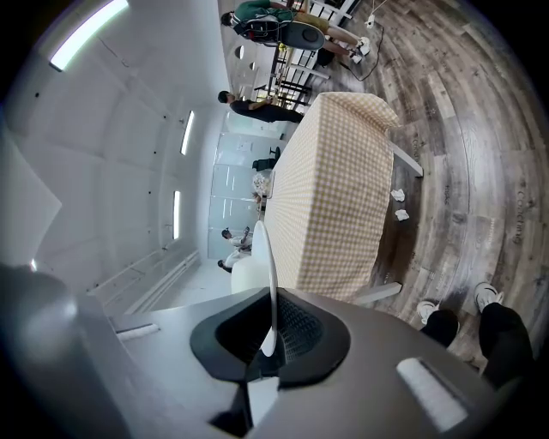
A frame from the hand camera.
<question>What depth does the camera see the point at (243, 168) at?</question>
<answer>3.95 m.</answer>
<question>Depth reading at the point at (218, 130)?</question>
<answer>3.64 m.</answer>
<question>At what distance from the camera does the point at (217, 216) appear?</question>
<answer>4.09 m.</answer>
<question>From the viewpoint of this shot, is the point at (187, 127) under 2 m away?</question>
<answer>Nope.</answer>
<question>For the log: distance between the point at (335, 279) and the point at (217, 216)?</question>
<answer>4.27 m.</answer>
